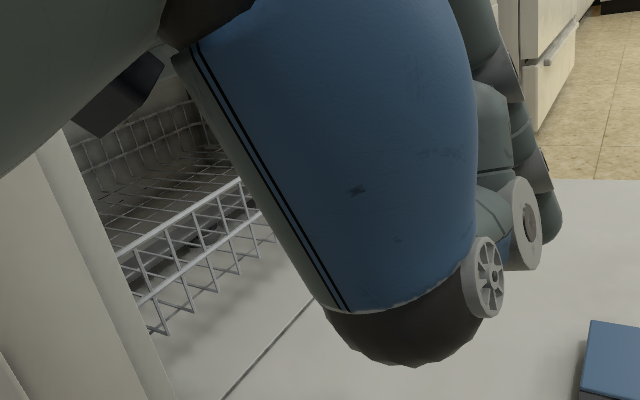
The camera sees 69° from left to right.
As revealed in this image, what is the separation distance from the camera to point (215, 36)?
2.71 inches

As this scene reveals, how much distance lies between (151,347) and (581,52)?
235.4 cm

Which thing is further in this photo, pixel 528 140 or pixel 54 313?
pixel 54 313

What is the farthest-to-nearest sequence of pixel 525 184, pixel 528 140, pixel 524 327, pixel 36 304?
1. pixel 524 327
2. pixel 36 304
3. pixel 528 140
4. pixel 525 184

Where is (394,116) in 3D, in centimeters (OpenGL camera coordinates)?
(1.2, 1.3, -7.2)

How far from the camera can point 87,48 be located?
0.058 meters

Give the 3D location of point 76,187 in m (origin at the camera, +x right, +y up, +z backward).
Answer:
(-0.163, 0.008, -0.312)

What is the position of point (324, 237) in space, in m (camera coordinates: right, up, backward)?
(0.001, -0.007, -0.083)

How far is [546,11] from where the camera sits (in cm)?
115.9

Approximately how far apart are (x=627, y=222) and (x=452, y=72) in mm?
604

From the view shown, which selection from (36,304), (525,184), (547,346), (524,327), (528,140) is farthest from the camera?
(524,327)

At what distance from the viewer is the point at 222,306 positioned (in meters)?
0.580

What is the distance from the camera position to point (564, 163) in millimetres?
1115

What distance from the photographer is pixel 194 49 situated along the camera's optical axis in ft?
0.235

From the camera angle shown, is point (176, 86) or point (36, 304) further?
point (176, 86)

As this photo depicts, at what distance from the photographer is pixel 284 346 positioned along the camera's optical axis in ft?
1.621

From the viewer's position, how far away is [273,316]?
1.781 feet

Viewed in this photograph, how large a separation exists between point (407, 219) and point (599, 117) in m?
1.515

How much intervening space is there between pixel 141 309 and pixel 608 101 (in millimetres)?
1490

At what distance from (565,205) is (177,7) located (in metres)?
0.668

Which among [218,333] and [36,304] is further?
[218,333]

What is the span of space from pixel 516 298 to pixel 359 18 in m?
0.479

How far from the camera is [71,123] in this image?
827 mm
